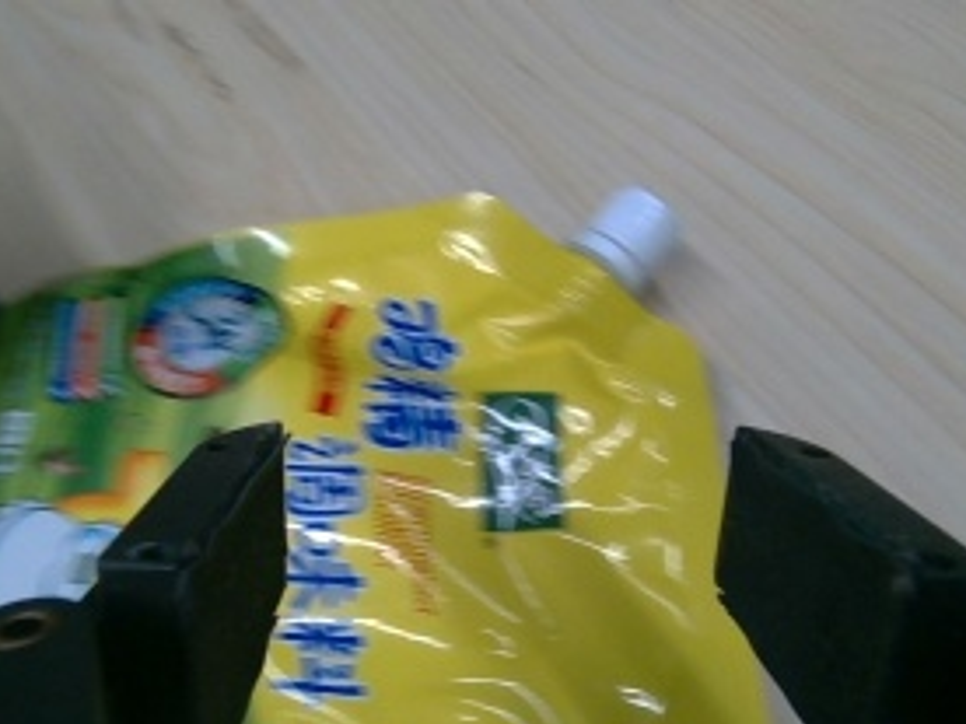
Q: Were the photo printed and hung upside down on a wall, which of the cap at [628, 225] or the pouch at [442, 456] would be seen nearer the ceiling?
A: The pouch.
Q: To increase the gap between the pouch at [442, 456] and the cap at [628, 225] by moving only the pouch at [442, 456], do I sweep it right or left in the image?
A: Left.
Q: If the photo is cropped starting at the upper edge, would the cap at [628, 225] be removed before the pouch at [442, 456]?
A: Yes.
Q: Turn this photo 90° to the right: does the cap at [628, 225] end up below or above the pouch at [442, 456]?
A: Below.
